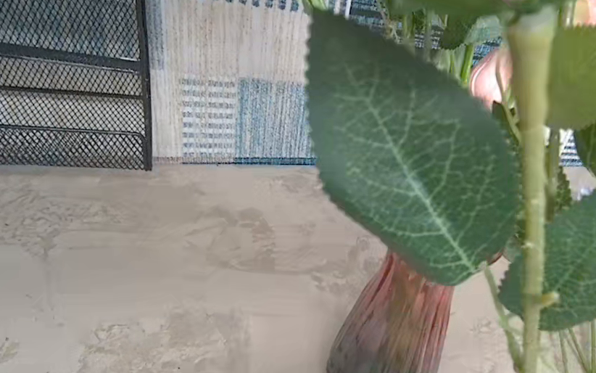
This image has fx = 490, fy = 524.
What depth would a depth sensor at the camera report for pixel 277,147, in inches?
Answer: It's roughly 29.0 in from the lens.
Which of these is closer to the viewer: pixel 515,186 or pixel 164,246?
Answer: It looks like pixel 515,186 is nearer.
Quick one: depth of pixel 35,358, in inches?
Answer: Close to 18.2 in.
